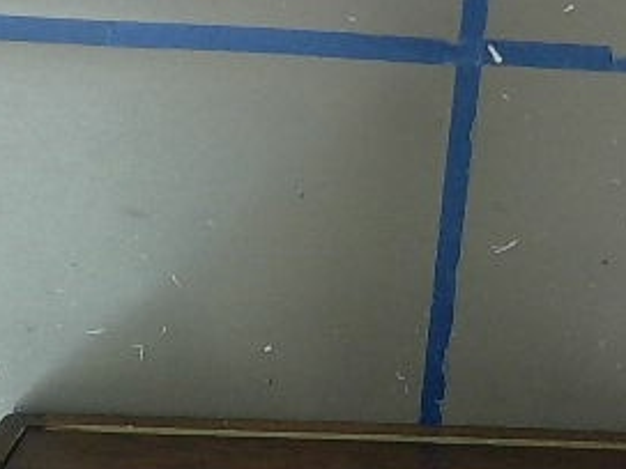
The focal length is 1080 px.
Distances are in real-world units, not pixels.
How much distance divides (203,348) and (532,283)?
0.457 ft

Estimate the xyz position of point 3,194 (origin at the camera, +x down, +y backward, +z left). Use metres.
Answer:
(-0.016, -0.437, 0.127)

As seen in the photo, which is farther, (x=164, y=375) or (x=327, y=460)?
(x=164, y=375)

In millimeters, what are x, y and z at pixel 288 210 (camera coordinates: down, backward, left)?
(-10, -437, 10)

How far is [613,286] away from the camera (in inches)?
17.48

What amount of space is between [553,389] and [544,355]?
16 mm

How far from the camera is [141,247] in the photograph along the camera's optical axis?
442 mm

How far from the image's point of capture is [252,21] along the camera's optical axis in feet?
1.37

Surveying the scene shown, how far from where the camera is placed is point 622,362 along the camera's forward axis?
0.45 metres

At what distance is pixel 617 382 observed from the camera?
0.46 m

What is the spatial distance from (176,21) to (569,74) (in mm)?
155

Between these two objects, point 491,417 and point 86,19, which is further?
point 491,417

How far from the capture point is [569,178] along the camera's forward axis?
43.3 cm

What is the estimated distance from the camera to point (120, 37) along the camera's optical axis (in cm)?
42.1

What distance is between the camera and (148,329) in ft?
1.48

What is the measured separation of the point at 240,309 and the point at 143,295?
4.1 centimetres

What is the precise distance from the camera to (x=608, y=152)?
43.0 cm

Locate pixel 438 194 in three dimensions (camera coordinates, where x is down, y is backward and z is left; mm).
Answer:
(-16, -435, -50)

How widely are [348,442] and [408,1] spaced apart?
0.18m

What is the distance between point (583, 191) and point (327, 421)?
0.14 metres

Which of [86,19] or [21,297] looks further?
[21,297]
